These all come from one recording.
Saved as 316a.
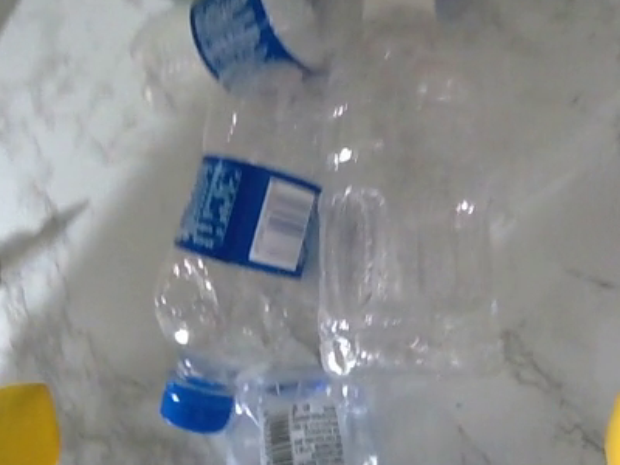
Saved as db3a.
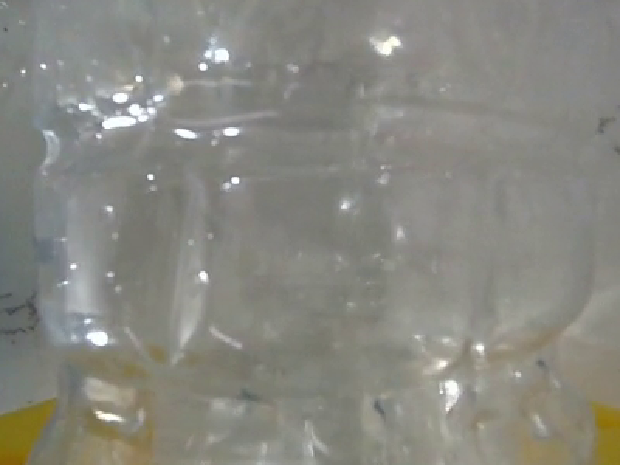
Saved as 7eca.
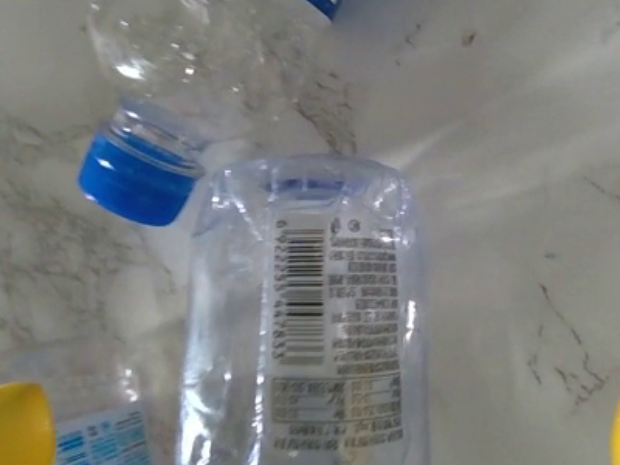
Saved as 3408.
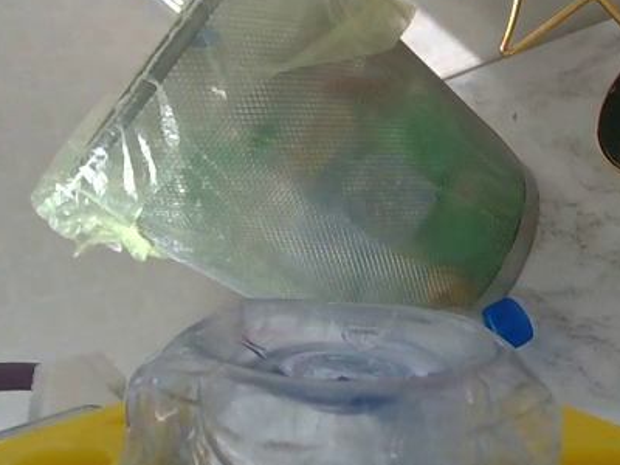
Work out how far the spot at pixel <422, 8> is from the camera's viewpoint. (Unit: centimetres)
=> 62.6 cm
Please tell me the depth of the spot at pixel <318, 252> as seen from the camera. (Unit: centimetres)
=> 39.5 cm
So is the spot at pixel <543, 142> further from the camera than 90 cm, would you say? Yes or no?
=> no
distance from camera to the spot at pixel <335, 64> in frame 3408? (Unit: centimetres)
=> 35.5 cm
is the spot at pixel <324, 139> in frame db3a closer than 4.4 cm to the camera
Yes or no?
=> no
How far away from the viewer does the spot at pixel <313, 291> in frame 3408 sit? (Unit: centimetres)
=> 42.3 cm
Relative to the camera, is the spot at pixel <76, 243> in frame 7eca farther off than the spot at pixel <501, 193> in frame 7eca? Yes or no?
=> yes
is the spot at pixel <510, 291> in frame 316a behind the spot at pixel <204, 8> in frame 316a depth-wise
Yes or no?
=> no
